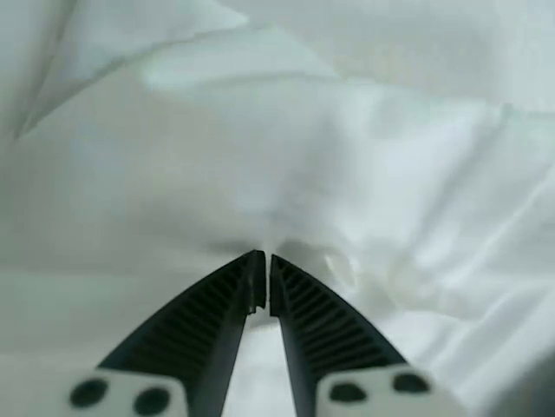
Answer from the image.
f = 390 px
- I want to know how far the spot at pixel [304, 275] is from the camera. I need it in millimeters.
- 119 mm
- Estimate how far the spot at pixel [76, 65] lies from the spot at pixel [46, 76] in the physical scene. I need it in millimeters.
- 12 mm
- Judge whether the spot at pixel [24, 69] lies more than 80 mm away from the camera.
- Yes
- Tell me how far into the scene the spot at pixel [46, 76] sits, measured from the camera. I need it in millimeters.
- 137 mm
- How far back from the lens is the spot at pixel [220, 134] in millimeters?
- 141 mm
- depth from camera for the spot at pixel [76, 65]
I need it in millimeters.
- 135 mm
